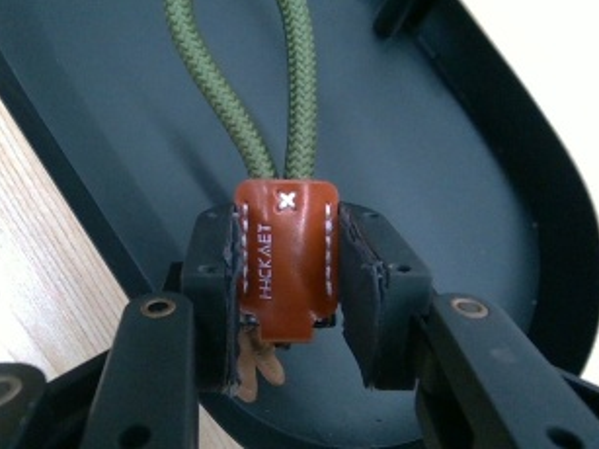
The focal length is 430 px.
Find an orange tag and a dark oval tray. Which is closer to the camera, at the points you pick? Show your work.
Orange tag: at (287, 209), depth ≈ 9.6 cm
Dark oval tray: at (441, 153), depth ≈ 17.3 cm
Compare the depths: 9.6 < 17.3
Closer to the camera: orange tag
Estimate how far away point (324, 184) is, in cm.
9.6
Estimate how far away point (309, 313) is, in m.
0.096
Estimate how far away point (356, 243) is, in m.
0.086
